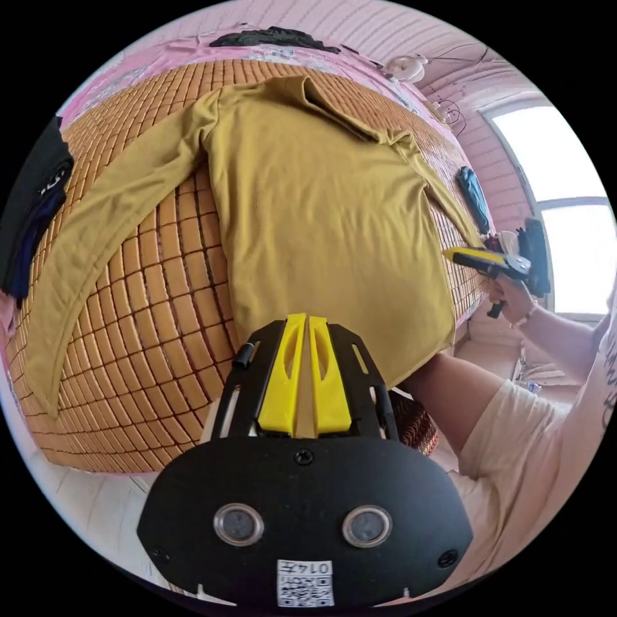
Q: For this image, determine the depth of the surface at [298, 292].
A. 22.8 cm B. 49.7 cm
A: A. 22.8 cm
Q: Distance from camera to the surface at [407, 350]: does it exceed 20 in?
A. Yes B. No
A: B. No
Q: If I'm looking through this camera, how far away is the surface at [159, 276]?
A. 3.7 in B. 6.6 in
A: B. 6.6 in
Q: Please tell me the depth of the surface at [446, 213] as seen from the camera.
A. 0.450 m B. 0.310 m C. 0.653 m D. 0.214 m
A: A. 0.450 m
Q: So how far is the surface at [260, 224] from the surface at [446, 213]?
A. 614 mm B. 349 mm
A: A. 614 mm
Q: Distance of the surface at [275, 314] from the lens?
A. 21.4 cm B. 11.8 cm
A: A. 21.4 cm
